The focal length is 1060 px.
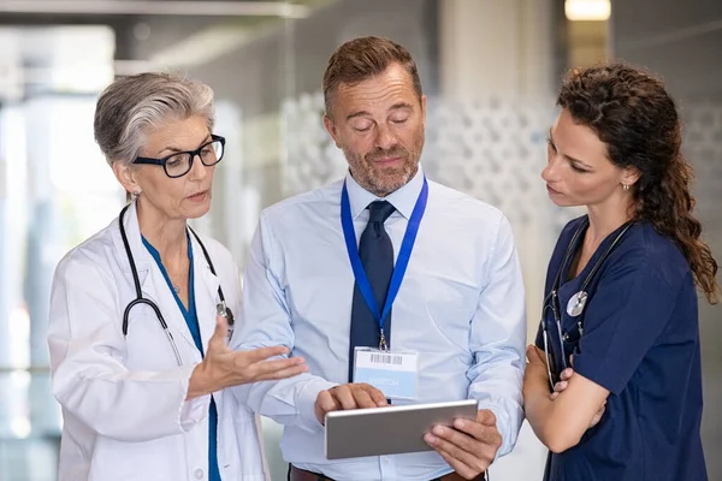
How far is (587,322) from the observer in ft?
9.23

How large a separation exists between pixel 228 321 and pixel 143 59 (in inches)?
127

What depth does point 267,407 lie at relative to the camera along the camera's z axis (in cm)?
292

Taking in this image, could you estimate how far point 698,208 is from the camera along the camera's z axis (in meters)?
5.98

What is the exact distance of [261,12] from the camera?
234 inches

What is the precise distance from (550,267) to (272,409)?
37.8 inches

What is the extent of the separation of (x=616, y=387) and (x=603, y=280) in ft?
0.94

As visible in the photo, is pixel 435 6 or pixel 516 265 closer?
pixel 516 265

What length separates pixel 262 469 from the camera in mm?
3135

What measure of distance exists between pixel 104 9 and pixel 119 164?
3168 mm

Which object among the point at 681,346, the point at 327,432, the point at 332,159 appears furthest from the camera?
the point at 332,159

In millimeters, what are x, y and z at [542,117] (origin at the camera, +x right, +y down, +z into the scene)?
(1011, -689, 5945)

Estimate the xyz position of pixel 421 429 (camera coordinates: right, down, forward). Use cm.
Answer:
(14, 45, 253)

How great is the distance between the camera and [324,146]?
5797 mm

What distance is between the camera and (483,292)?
9.80 feet

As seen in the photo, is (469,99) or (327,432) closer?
(327,432)

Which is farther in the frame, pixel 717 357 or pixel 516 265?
pixel 717 357

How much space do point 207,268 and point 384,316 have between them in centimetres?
62

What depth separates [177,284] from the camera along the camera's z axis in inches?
124

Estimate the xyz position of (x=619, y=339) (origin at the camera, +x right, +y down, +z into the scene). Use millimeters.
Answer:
(663, 255, 2734)

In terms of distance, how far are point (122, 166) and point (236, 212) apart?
9.59ft

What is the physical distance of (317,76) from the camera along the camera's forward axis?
5812 mm

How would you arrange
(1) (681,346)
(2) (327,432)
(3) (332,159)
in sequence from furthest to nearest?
(3) (332,159), (1) (681,346), (2) (327,432)
